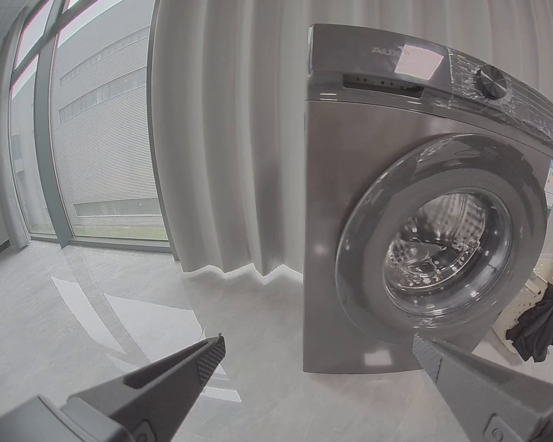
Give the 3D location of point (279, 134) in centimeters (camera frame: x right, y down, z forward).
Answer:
(0.4, -34.9, 80.2)

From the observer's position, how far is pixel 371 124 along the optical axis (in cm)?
25.8

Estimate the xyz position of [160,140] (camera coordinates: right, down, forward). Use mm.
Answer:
(-512, -351, 825)

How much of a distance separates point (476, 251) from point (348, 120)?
447 millimetres

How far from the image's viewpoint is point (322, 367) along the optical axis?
500 mm

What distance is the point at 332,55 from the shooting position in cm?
22.9

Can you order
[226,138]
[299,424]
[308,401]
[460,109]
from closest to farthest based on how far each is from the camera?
[460,109] → [299,424] → [308,401] → [226,138]

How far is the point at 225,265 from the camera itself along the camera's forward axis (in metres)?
1.04

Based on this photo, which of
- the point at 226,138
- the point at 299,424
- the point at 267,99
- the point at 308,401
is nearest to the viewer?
the point at 299,424

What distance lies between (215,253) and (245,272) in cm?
19.0

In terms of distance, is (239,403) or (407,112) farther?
(239,403)

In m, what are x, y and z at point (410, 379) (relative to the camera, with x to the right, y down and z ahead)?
(0.409, 0.509, 0.444)

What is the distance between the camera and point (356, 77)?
0.767ft

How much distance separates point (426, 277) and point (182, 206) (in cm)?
101.1

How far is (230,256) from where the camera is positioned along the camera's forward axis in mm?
1028

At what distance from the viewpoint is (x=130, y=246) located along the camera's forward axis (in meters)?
1.37

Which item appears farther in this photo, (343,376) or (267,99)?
(267,99)

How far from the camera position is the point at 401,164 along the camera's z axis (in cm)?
24.3

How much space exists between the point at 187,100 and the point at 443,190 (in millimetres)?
943

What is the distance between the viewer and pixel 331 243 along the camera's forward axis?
34.4 cm

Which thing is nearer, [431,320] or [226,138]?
[431,320]

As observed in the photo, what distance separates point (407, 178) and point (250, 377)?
0.69 m

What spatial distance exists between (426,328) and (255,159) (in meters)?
0.80
